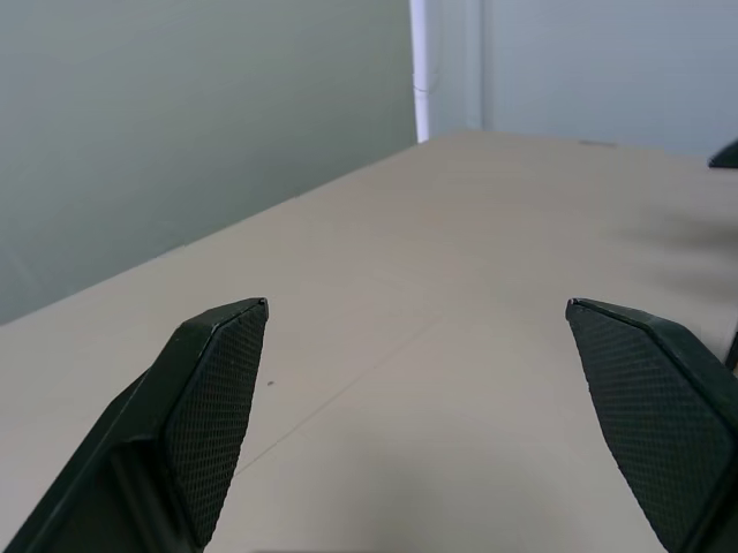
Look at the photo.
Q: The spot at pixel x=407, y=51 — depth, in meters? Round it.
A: 1.03 meters
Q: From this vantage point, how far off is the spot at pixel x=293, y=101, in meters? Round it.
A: 0.89 meters
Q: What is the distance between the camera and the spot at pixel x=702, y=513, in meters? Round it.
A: 0.06 meters
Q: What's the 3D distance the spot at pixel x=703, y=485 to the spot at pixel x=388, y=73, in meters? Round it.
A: 1.07 meters
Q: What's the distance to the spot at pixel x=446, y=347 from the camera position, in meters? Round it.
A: 0.39 meters
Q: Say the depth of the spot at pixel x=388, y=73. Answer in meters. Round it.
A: 1.01 meters
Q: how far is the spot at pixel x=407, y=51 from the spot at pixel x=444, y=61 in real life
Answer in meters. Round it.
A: 0.11 meters
